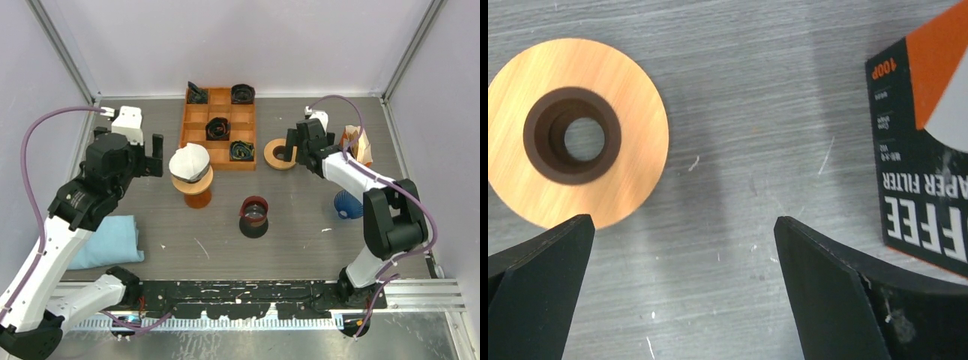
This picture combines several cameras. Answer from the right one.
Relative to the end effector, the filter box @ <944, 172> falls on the right.
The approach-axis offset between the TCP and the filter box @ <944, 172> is 26 millimeters.
